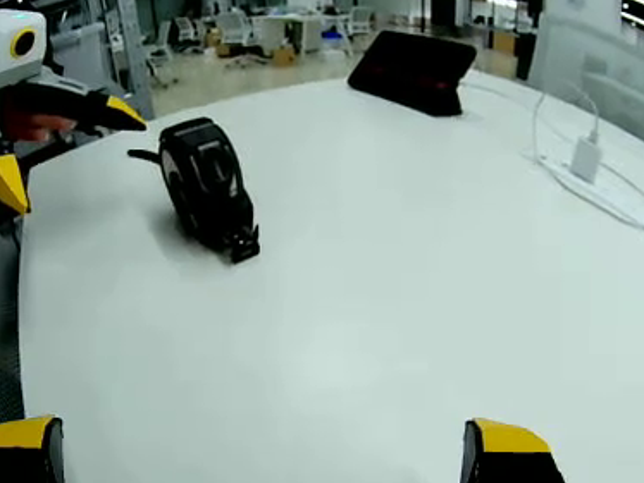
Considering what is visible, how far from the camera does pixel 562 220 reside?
0.991ft

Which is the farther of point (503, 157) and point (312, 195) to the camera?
point (503, 157)

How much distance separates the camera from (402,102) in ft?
1.82

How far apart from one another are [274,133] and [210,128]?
0.20m

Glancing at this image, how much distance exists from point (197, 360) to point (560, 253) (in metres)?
0.29

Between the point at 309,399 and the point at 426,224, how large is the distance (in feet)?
0.58

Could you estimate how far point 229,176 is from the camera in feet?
0.79

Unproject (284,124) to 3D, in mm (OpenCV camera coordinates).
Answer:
(-46, -154, 462)

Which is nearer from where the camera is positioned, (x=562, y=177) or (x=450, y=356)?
(x=450, y=356)

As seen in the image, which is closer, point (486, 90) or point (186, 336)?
point (186, 336)

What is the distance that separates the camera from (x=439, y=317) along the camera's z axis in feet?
0.70

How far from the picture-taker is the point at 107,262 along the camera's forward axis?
0.24 meters

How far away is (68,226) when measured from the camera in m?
0.28

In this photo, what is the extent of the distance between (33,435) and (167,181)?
23.1 cm

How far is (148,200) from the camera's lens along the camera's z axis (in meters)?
0.31

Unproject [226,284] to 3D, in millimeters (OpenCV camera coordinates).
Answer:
(-62, 28, 230)

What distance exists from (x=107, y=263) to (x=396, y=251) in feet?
0.71

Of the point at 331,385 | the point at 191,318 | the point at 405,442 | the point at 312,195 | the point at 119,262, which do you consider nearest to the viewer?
the point at 405,442

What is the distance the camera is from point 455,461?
0.463 feet

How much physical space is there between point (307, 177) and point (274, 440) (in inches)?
9.73

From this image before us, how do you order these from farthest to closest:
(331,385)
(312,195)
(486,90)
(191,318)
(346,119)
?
(486,90) > (346,119) > (312,195) > (191,318) > (331,385)

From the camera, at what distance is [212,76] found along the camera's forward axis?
12.403ft

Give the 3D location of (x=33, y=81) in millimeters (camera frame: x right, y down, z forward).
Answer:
(-246, -145, 222)
